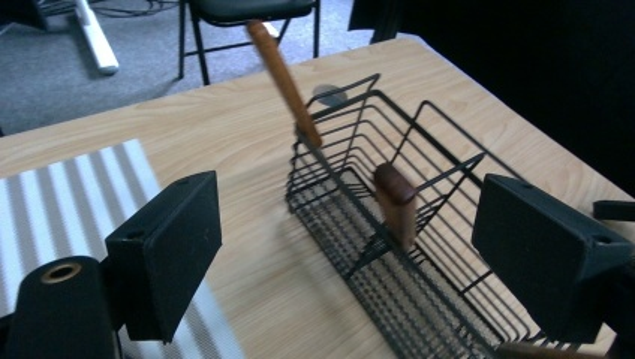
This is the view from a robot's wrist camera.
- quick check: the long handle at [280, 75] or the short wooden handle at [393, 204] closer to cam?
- The short wooden handle, by the look of it.
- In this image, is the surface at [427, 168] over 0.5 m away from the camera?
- no
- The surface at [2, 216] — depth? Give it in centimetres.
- 27.8 cm.
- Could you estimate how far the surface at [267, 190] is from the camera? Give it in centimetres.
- Its depth is about 33.8 cm.
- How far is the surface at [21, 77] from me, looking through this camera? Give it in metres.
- Looks like 1.210 m.
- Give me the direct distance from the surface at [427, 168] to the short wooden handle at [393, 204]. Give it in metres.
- Close to 0.305 m.
